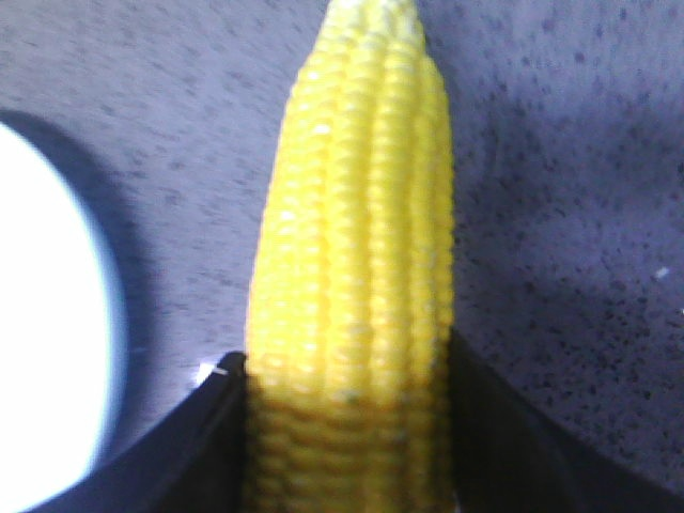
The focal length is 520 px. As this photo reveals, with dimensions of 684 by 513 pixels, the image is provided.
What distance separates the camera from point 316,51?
121mm

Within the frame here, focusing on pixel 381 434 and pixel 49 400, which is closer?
pixel 381 434

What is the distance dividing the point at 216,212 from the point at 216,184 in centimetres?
1.0

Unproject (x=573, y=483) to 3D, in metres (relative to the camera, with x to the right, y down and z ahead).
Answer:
(0.029, 0.029, 0.065)

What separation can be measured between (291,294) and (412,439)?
3.5cm

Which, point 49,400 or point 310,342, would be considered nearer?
point 310,342

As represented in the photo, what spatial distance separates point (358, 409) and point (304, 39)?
0.139m

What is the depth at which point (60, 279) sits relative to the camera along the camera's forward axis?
0.195m

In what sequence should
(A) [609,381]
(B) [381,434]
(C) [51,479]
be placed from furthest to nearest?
(C) [51,479] → (A) [609,381] → (B) [381,434]

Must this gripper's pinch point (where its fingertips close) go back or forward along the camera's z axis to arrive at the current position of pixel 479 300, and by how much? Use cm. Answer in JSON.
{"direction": "forward", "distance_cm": 4.6}

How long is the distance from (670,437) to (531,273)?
0.057 m

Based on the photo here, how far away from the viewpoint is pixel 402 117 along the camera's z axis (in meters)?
0.108

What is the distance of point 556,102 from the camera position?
163 millimetres

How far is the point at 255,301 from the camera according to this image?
4.25 inches

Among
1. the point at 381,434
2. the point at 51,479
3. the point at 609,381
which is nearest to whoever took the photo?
the point at 381,434

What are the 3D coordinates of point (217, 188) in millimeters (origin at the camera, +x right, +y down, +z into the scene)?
(-44, -20, 190)

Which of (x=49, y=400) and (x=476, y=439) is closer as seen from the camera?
(x=476, y=439)

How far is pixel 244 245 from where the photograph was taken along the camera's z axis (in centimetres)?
18.5

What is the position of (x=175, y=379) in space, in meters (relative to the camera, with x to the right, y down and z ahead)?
(-0.058, 0.048, 0.187)

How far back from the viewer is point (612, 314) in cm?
15.3

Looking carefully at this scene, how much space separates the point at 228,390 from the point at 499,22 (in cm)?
14.1

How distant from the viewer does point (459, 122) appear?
0.169 metres

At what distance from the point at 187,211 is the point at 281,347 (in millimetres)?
108

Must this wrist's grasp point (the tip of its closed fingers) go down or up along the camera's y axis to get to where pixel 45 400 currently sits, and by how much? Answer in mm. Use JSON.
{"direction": "down", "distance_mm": 25}

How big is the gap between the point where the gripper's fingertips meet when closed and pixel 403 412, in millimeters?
22

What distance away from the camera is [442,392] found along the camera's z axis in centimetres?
10.4

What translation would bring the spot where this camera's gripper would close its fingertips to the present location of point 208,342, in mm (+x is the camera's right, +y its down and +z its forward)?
(-49, 3, 69)
